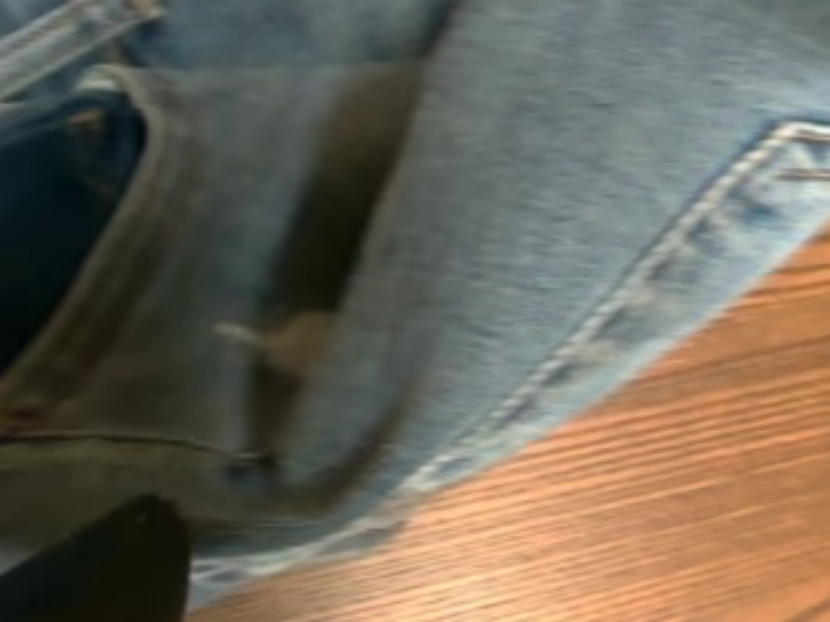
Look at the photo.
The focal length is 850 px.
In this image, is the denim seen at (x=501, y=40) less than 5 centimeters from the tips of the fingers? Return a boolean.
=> false
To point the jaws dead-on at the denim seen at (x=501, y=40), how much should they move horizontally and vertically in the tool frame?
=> 0.3 centimeters to the left, then 4.7 centimeters up
